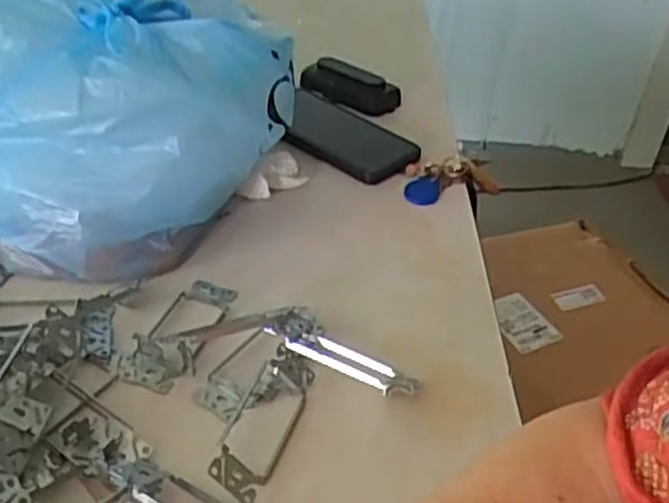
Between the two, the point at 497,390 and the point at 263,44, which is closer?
the point at 497,390

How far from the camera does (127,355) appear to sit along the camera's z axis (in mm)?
488

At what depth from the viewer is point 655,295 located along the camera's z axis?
1.12 meters

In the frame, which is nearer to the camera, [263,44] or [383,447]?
[383,447]

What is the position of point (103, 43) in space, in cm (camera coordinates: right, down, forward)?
(-16.2, -14.5, 53.1)

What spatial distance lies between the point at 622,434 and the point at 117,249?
35.5 cm

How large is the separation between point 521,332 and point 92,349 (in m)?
0.72

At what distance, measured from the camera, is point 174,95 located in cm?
52.6

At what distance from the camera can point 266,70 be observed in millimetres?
585

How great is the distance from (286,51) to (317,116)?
15.6 centimetres

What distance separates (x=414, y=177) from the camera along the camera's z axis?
0.68 meters

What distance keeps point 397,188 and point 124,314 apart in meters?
0.26

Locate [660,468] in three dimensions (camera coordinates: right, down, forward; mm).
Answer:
(150, 100, 340)

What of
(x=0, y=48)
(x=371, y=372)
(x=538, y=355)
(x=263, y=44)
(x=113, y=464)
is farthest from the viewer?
(x=538, y=355)

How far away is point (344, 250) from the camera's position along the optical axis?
1.903 ft

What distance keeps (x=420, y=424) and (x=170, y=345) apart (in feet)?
0.54

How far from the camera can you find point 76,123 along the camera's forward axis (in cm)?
50.1

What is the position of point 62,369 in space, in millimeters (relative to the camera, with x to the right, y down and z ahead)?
(-169, 74, 461)

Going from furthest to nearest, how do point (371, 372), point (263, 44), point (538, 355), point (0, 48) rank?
point (538, 355) > point (263, 44) > point (0, 48) > point (371, 372)

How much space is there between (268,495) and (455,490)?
131mm

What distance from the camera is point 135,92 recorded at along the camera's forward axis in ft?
1.65

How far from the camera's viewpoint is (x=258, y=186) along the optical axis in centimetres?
62.9

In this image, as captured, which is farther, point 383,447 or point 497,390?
point 497,390
